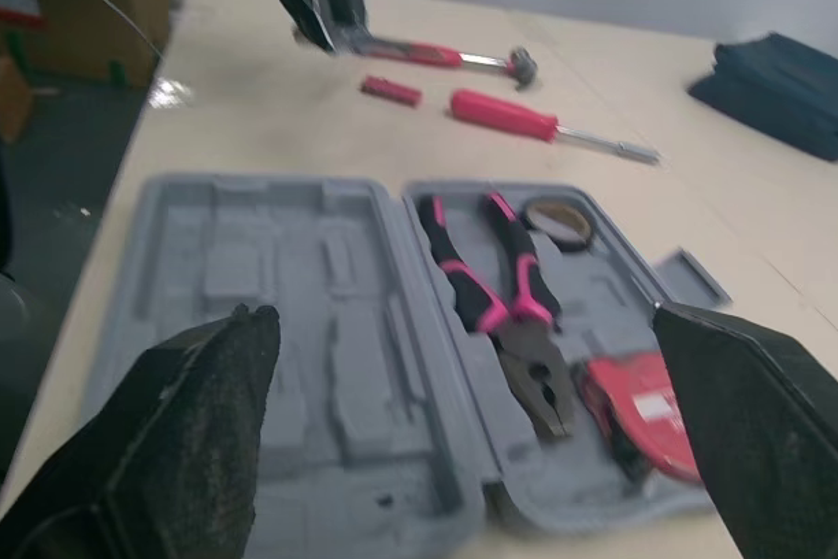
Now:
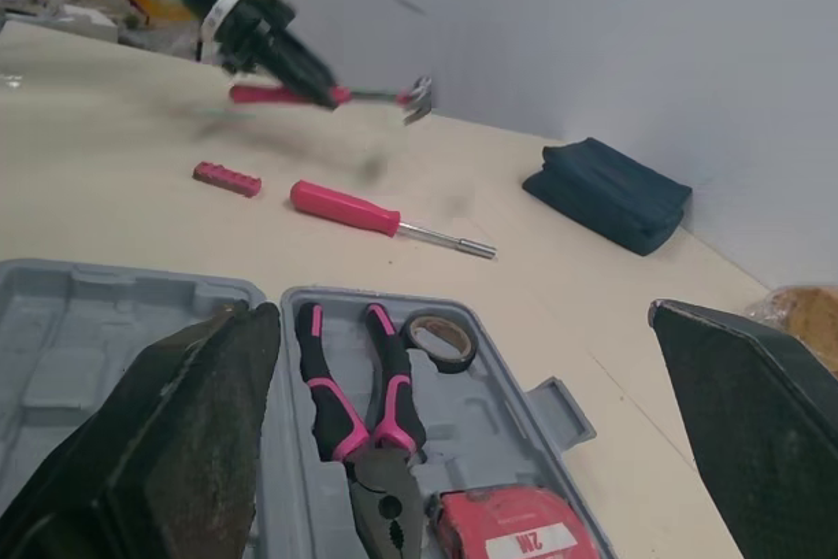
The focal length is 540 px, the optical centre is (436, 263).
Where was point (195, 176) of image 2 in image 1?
[361, 89]
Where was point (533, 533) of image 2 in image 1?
hidden
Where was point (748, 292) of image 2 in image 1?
out of view
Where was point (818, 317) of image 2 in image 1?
out of view
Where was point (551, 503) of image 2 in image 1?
hidden
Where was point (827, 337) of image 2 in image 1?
out of view
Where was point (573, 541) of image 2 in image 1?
hidden
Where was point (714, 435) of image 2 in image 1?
on the gripper
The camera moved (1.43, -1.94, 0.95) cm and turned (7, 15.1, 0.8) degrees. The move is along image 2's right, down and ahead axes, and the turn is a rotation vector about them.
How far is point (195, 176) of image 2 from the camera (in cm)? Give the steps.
Match in image 1: (361, 89)
Lens distortion: small
With the camera's turn undone = (361, 89) rotated by (-7, -15.1, -0.8) degrees = (210, 152)
Parallax in y = 152 − 176 = -24 px
Pixels from centre = 152 − 263 = -111 px
Depth = (focal length × move down − pixels from centre × move ahead) ÷ parallax = (540 × (-1.94) − (-111) × 0.95) ÷ (-24) = (-1047.6 − (-105.45)) ÷ (-24) = -942.15 ÷ (-24) = 39.3 cm
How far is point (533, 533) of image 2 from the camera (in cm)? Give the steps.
Match in image 1: hidden, so can't triangulate
Estimated depth ≈ 20.7 cm
